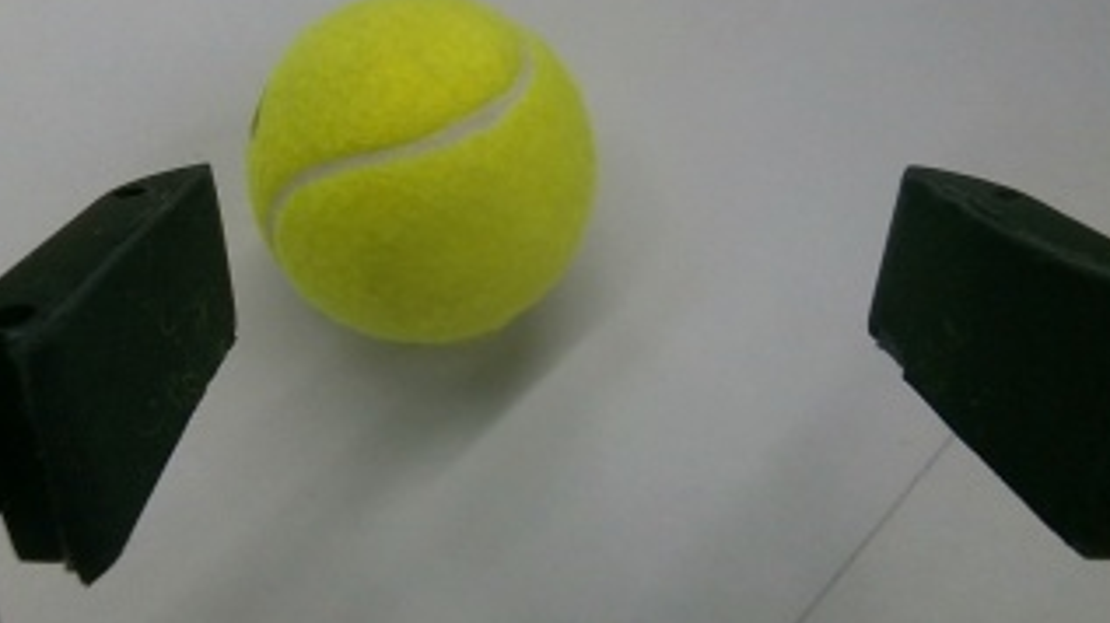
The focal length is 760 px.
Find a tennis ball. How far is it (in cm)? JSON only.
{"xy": [418, 155], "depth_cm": 11.8}
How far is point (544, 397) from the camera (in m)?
0.17
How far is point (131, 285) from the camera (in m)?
0.08
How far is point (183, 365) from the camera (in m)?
0.09
